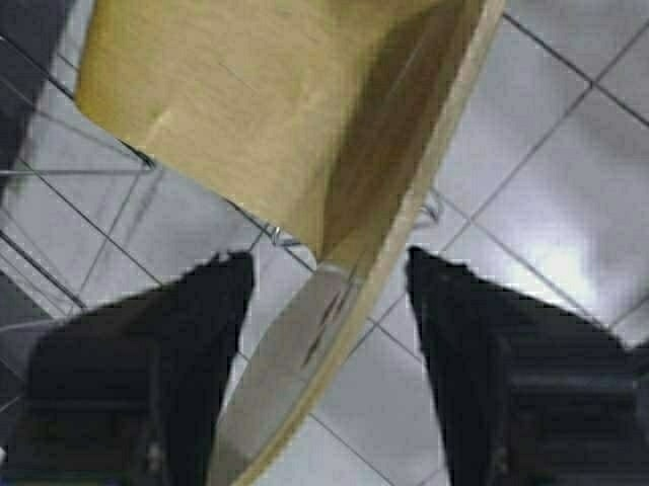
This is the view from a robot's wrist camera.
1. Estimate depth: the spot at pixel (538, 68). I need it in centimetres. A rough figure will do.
96 cm
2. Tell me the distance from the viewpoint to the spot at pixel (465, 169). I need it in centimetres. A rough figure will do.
105 cm
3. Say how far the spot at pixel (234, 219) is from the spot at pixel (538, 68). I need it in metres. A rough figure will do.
0.62 m
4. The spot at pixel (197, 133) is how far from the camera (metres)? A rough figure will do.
0.74 m
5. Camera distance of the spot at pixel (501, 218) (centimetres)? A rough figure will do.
106 cm
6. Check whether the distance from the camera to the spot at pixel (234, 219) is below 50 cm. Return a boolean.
false
